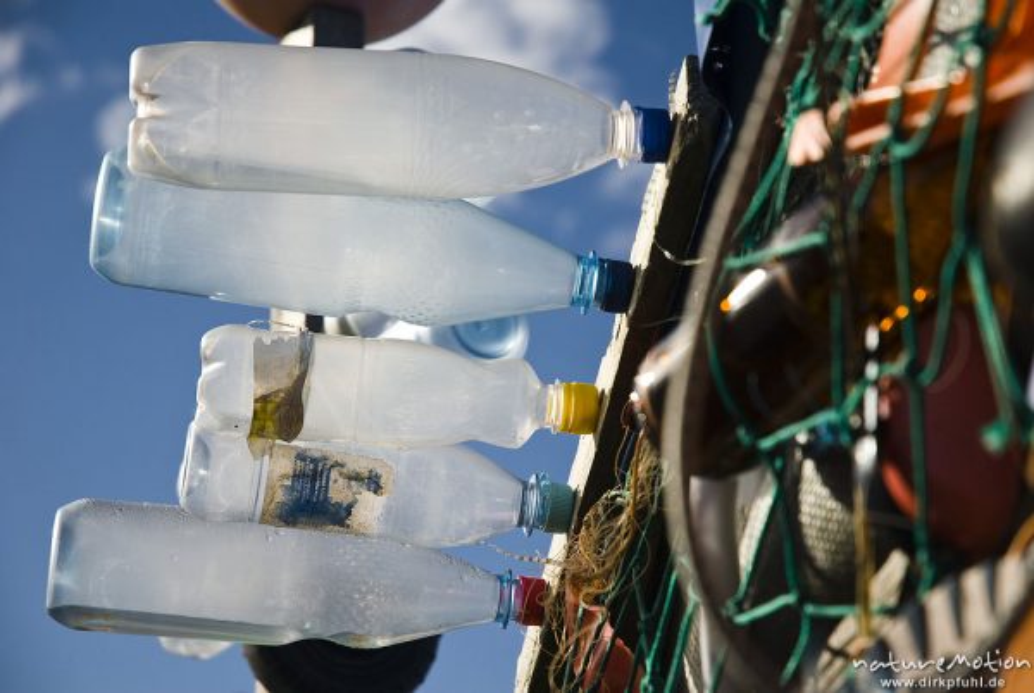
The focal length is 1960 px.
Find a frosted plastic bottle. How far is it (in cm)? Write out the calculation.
Location: (338, 252)
Opposite edges: (95, 226), (628, 283)
Size in the image = sqrt((628 - 95)^2 + (283 - 226)^2) = 536 px
True size: about 31.0 cm
Distance from the camera = focal length * true size / size in the image = 1960 * 31.0 / 536 = 113.4 cm
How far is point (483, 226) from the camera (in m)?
1.148
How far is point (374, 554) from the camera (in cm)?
114.4
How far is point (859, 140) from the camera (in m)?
0.753
